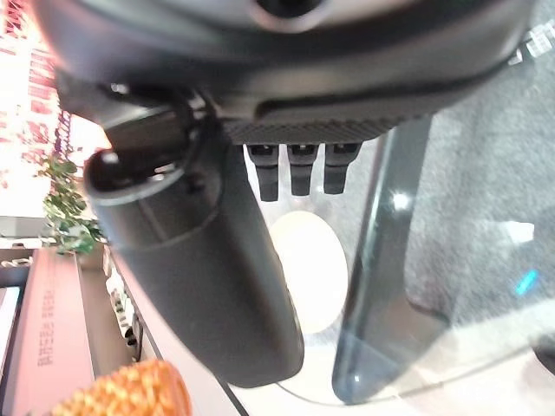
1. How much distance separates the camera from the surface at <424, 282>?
About 27.4 centimetres.
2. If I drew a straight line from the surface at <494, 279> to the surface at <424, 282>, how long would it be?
About 5.9 centimetres.
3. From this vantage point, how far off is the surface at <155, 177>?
About 4.4 centimetres.
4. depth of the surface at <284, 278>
About 7.9 centimetres.
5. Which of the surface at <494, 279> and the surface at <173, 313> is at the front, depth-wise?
The surface at <173, 313>.
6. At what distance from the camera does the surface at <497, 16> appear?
About 3.8 centimetres.
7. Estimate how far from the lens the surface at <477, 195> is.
About 23.7 centimetres.
